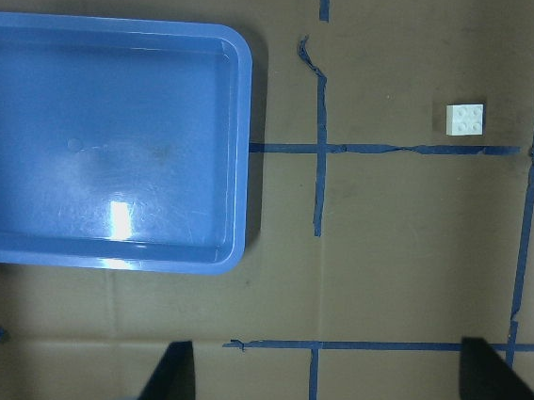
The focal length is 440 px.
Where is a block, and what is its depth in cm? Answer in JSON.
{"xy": [464, 118], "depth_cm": 45.8}
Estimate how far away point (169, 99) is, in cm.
47.6
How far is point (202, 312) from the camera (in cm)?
52.4
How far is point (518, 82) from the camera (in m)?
0.472
